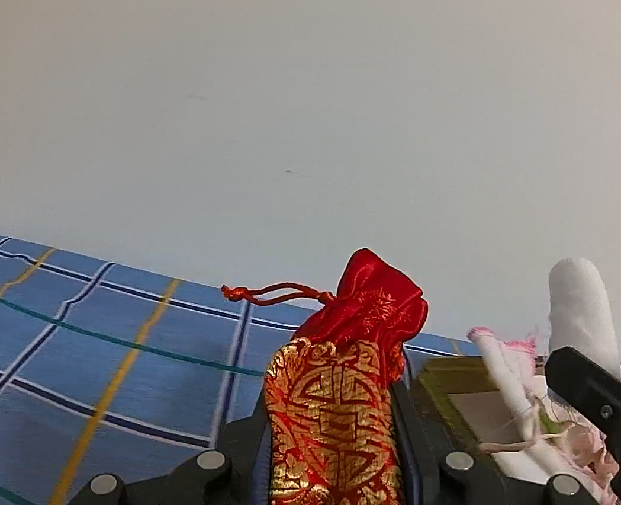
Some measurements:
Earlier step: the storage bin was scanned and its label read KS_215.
How far away from the viewer does pixel [214, 144] sit? Report lengths in inches. Number only.
=> 12.1
Pixel [380, 454] or pixel [225, 317], farther from camera?
=> pixel [225, 317]
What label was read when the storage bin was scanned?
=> KS_215
Find which of the blue checked cloth near [32, 363] and pixel [58, 317] lies farther from the camera.
=> pixel [58, 317]
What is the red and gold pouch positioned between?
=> It is between the dark jaws of the gripper.
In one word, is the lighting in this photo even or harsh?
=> Even
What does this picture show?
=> A robot gripper holds a red and gold brocade drawstring pouch above a blue checked cloth, with a box of white and pink items to the right and a plain pale wall behind.
